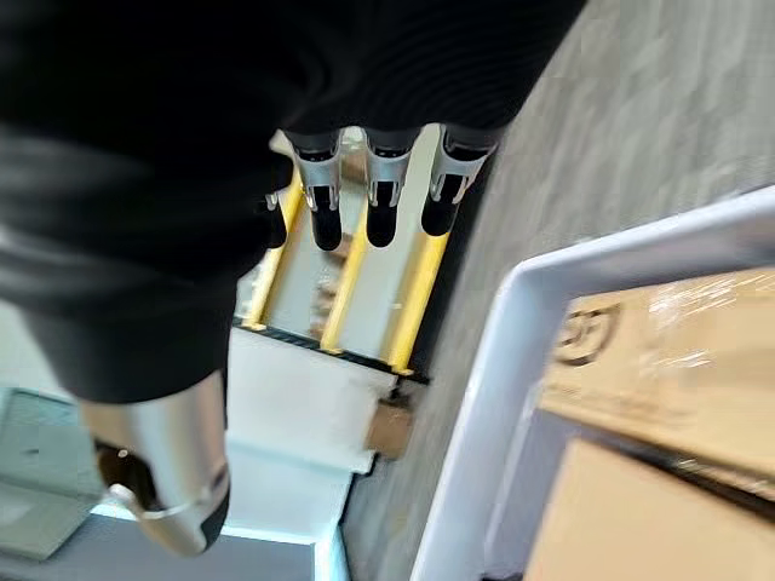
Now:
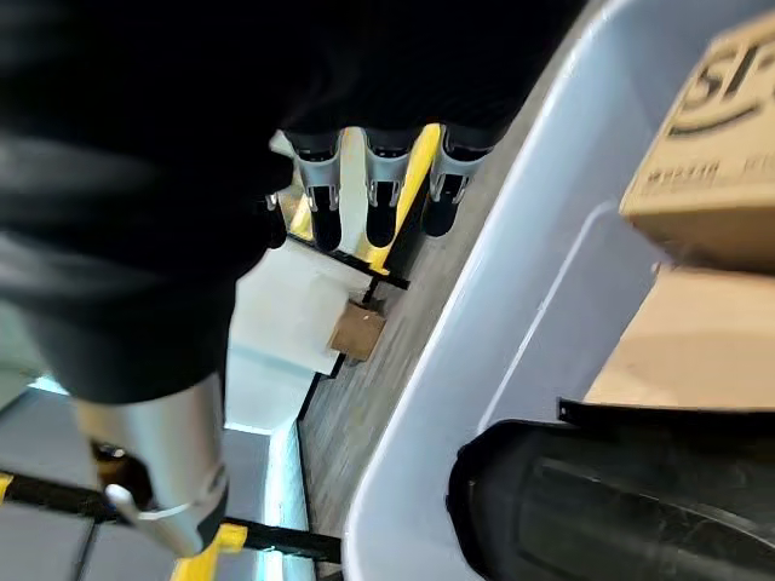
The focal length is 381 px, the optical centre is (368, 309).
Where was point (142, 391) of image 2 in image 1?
on the gripper
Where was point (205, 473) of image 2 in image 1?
on the gripper
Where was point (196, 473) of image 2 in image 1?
on the gripper
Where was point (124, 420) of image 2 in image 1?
on the gripper
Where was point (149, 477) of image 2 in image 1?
on the gripper
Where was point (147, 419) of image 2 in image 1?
on the gripper
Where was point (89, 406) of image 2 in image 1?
on the gripper
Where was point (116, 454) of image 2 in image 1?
on the gripper
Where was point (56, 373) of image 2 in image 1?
on the gripper
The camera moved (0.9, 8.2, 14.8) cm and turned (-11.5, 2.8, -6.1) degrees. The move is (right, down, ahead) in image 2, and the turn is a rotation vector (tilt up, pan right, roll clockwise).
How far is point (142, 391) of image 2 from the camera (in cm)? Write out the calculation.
Same point in image 1: it moves with the camera, so can't triangulate
Depth by eye ≈ 6.3 cm
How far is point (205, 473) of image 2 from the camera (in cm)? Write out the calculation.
Same point in image 1: it moves with the camera, so can't triangulate
Depth by eye ≈ 7.8 cm
